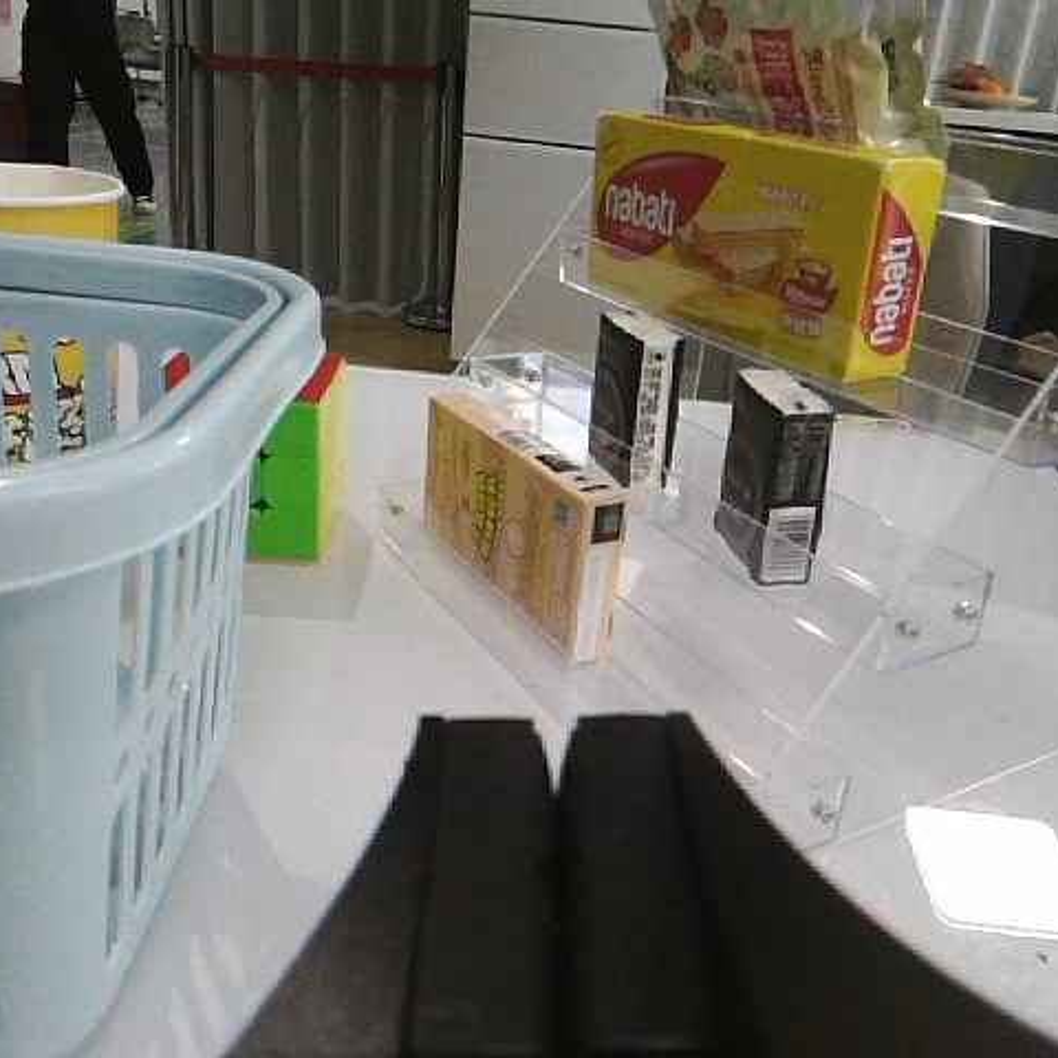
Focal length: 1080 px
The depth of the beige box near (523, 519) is 51.3 cm.
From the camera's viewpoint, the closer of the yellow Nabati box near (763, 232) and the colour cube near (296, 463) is the yellow Nabati box.
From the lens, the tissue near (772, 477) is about 41.4 cm away.
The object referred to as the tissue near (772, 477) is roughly 8.6 cm long.
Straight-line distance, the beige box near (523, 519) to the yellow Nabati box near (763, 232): 16.9 cm.
